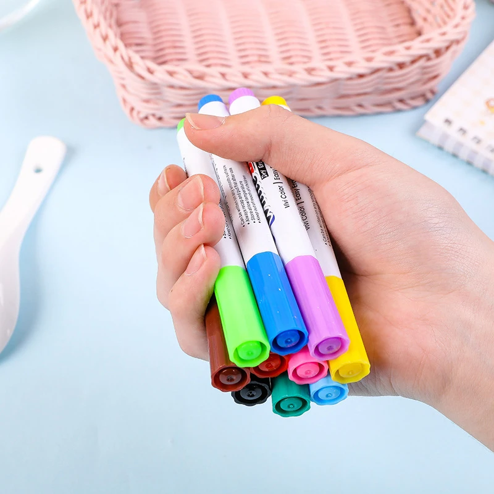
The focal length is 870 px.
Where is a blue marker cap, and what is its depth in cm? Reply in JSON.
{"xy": [276, 304], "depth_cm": 26.7}
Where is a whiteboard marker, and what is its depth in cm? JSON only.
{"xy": [334, 279], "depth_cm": 29.3}
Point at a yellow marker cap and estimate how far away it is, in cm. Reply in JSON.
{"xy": [357, 349], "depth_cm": 27.2}
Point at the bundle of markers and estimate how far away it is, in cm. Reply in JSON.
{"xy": [273, 285], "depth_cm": 27.2}
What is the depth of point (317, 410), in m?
0.370
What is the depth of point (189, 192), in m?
0.300
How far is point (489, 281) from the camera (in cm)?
31.8
